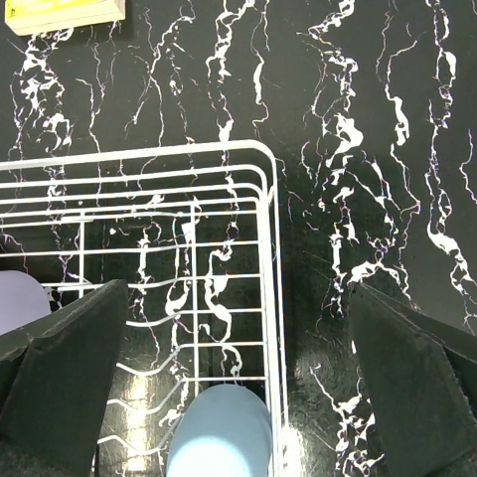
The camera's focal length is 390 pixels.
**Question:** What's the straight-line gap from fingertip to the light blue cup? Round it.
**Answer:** I estimate 13 cm.

